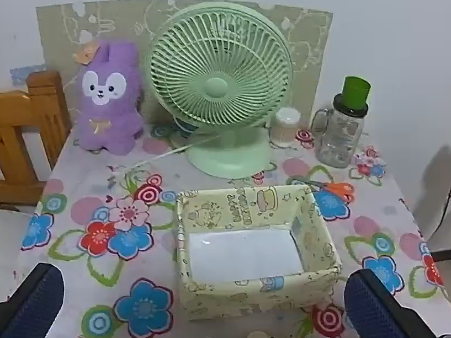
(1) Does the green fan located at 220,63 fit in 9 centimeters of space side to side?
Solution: No.
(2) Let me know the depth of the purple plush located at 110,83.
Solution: Depth: 61.2 centimeters.
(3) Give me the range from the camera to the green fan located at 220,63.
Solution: Approximately 44.0 centimeters.
